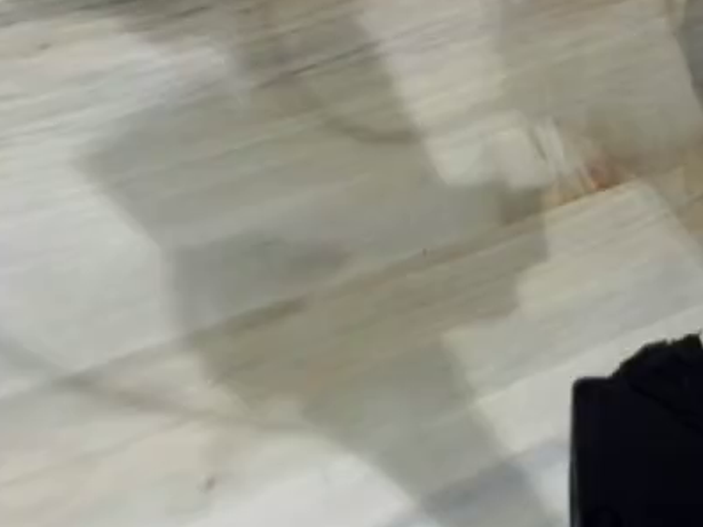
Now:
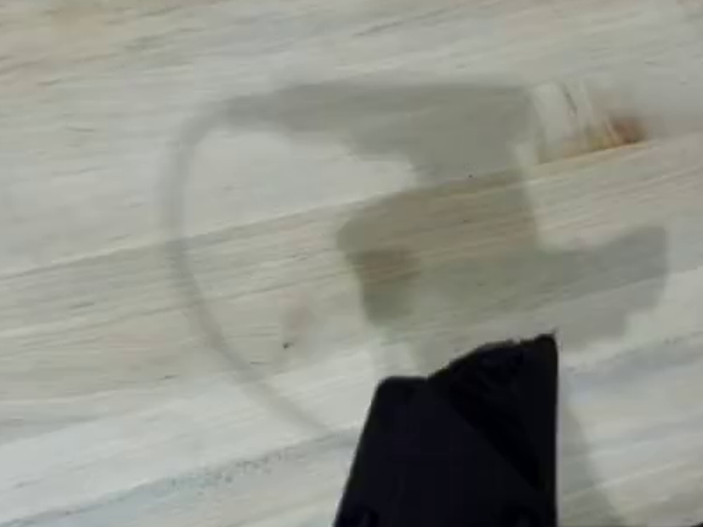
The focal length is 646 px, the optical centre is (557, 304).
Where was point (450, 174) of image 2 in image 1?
[398, 252]
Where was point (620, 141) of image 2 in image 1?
[595, 187]
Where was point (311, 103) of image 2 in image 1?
[203, 185]
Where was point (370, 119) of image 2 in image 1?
[288, 197]
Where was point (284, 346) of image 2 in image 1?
[208, 487]
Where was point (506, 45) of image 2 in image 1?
[458, 84]
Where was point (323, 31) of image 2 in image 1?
[209, 84]
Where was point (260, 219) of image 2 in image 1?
[149, 343]
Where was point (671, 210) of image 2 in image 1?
[651, 256]
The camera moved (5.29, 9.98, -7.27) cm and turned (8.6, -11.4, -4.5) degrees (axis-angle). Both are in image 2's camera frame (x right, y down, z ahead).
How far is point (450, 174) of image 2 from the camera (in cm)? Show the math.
In image 1: (398, 252)
Lens distortion: small
Without the rotation = (398, 252) rotated by (-8.6, 11.4, 4.5) degrees = (531, 342)
Shift in y = 342 - 174 = 168 px
Pixels from centre = 342 - 304 = 38 px
Depth = (focal length * move down - pixels from centre * move ahead) / shift = (646 * 9.98 - 38 * (-7.27)) / 168 = (6447.08 - (-276.26)) / 168 = 6723.34 / 168 = 40.0 cm
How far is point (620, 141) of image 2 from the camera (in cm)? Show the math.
In image 1: (595, 187)
Lens distortion: small
Without the rotation = (595, 187) rotated by (-8.6, 11.4, 4.5) degrees = (731, 292)
Shift in y = 292 - 141 = 151 px
Pixels from centre = 292 - 304 = -12 px
Depth = (focal length * move down - pixels from centre * move ahead) / shift = (646 * 9.98 - (-12) * (-7.27)) / 151 = (6447.08 - 87.24) / 151 = 6359.84 / 151 = 42.1 cm
